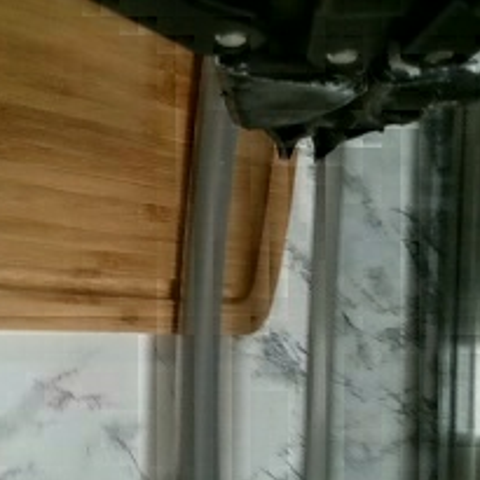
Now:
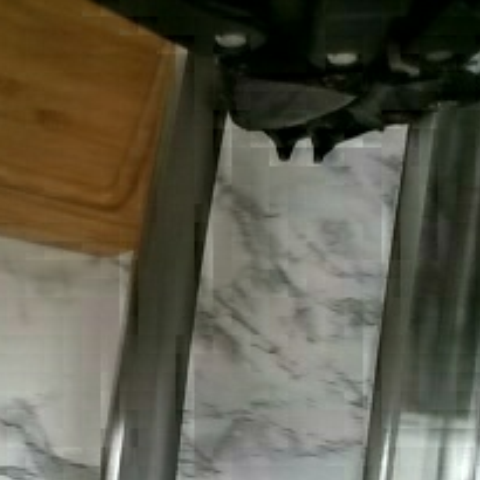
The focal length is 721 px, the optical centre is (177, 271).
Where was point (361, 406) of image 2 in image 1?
[402, 412]
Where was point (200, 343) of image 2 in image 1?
[292, 387]
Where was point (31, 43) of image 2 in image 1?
[174, 171]
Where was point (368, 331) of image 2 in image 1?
[402, 352]
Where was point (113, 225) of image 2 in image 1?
[245, 313]
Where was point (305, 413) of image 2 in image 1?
[369, 427]
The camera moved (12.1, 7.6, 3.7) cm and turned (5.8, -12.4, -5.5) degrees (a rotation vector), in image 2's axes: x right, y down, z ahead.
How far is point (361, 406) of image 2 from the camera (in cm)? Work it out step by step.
In image 1: (402, 412)
Lens distortion: small
Corrected for the turn = (402, 412) rotated by (-5.8, 12.4, 5.5) degrees = (577, 540)
Disparity in x = 577 − 361 = 216 px
Pixels from centre = 577 − 177 = 400 px
Depth = (focal length × move right − pixels from centre × move ahead) / disparity = (721 × 12.1 − 400 × 3.7) / 216 = (8724.1 − 1480) / 216 = 7244.1 / 216 = 33.5 cm
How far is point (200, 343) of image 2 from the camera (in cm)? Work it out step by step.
In image 1: (292, 387)
Lens distortion: small
Corrected for the turn = (292, 387) rotated by (-5.8, 12.4, 5.5) degrees = (448, 492)
Disparity in x = 448 − 200 = 248 px
Pixels from centre = 448 − 177 = 271 px
Depth = (focal length × move right − pixels from centre × move ahead) / disparity = (721 × 12.1 − 271 × 3.7) / 248 = (8724.1 − 1002.7) / 248 = 7721.4 / 248 = 31.1 cm
